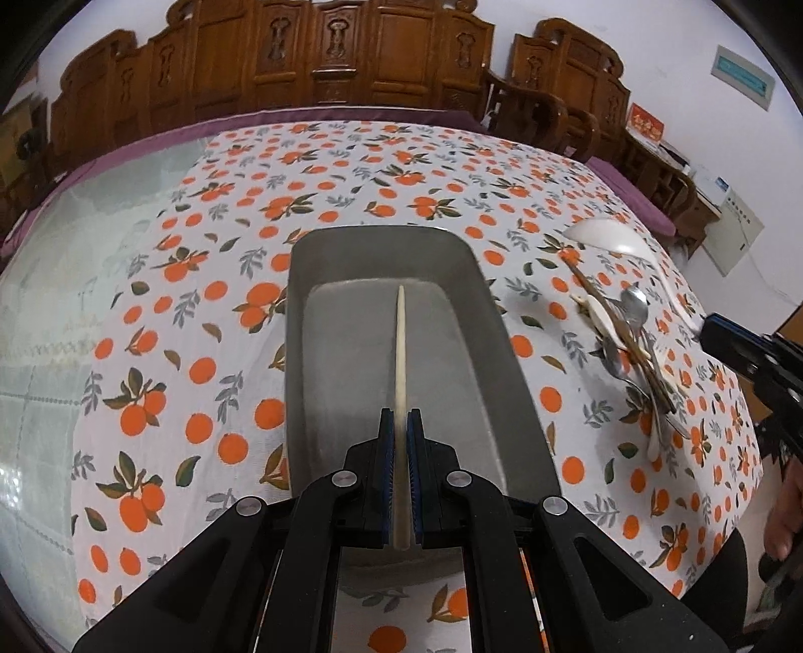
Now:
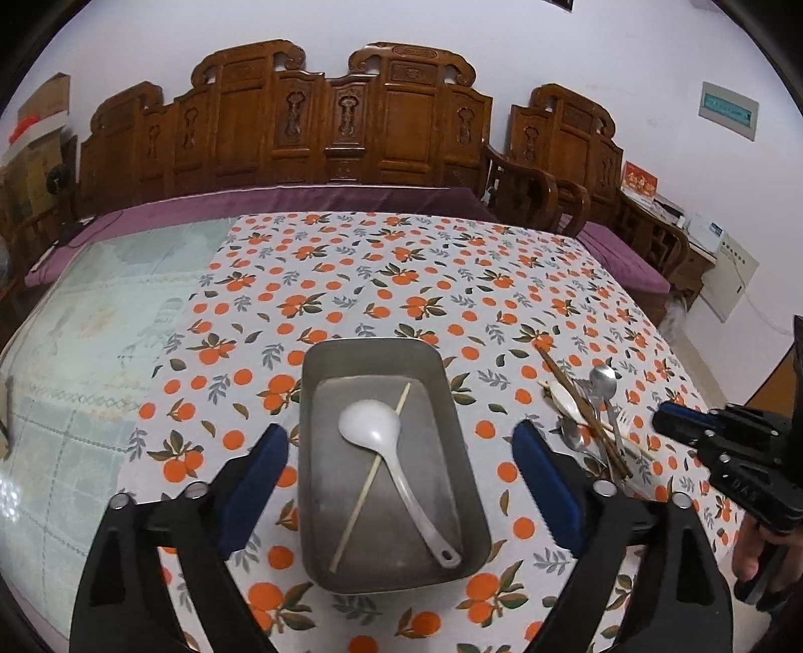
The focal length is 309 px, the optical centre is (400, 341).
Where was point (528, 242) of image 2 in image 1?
[538, 159]
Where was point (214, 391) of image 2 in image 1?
[180, 311]
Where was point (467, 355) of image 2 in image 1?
[491, 260]
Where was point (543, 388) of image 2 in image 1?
[577, 303]
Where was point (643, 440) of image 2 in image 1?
[676, 374]
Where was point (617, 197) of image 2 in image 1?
[622, 136]
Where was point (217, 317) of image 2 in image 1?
[187, 230]
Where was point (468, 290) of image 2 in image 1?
[482, 195]
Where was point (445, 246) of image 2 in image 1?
[452, 153]
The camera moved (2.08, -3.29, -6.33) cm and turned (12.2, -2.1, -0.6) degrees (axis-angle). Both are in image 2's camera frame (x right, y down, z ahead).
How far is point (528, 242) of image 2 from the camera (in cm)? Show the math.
Match in image 1: (538, 159)
Lens distortion: too large to triangulate
Estimated depth ≈ 63.0 cm
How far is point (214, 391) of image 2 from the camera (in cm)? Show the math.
Match in image 1: (180, 311)
Lens distortion: too large to triangulate
Estimated depth ≈ 27.6 cm
